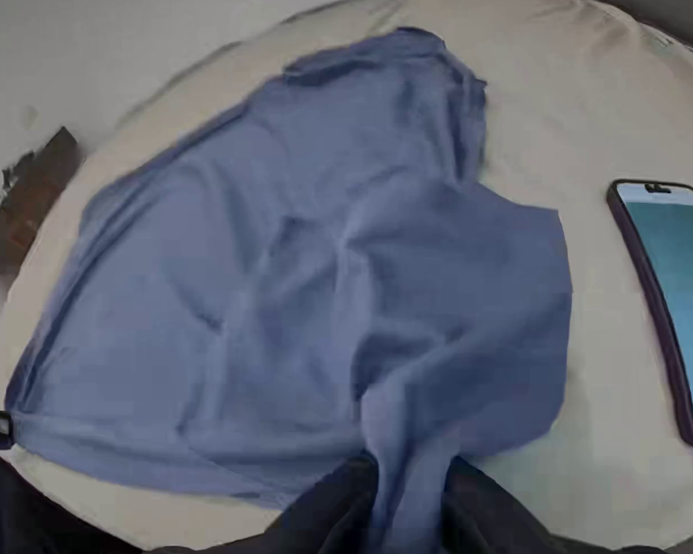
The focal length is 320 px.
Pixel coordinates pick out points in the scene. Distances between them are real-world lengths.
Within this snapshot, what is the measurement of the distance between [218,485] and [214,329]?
0.095 meters

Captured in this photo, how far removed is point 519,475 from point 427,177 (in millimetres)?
163

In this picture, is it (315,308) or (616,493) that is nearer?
(616,493)

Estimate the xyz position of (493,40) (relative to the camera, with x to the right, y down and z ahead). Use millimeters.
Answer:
(180, -333, 336)

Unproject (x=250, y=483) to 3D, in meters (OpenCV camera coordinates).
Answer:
(-0.051, 0.098, 0.133)

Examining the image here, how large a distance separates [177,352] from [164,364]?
1.4cm

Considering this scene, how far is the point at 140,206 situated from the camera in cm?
37.3

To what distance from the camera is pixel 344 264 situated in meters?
0.167

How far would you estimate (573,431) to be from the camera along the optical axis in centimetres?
9.9

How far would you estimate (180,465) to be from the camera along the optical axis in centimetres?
15.2

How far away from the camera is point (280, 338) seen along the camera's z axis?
0.168 m

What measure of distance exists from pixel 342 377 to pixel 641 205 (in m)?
0.200

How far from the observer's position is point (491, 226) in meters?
0.153

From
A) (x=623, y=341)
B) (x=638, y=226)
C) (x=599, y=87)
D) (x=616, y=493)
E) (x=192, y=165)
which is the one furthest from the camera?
(x=192, y=165)

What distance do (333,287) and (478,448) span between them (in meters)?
0.106

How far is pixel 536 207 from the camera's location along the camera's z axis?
0.514 ft

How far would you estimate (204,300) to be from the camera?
214 mm

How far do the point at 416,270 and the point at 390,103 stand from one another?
0.199 m

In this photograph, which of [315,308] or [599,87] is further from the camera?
[599,87]

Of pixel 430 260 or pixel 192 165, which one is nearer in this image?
pixel 430 260

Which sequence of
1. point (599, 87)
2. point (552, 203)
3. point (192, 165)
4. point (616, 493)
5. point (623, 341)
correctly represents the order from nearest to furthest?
point (616, 493), point (623, 341), point (552, 203), point (599, 87), point (192, 165)

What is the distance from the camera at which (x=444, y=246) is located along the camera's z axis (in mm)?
153

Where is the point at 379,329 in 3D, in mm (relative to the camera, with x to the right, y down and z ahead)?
(14, 22, 133)
